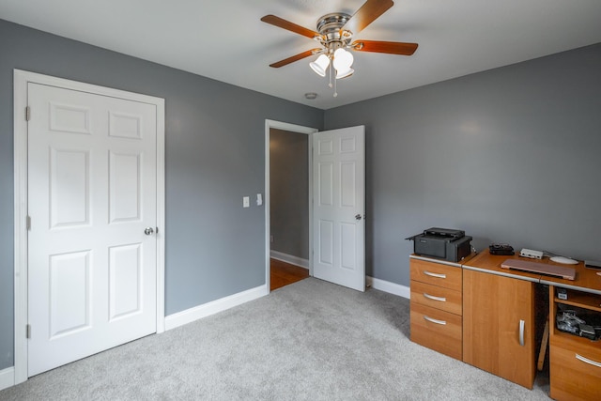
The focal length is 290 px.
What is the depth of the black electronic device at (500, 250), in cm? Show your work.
Endpoints: (488, 249), (514, 249)
True span ≈ 21.3 cm
Span in the image = 514 - 488 = 26 px
Distance = focal length × true span / span in the image = 290 × 21.3 / 26 = 237.6 cm
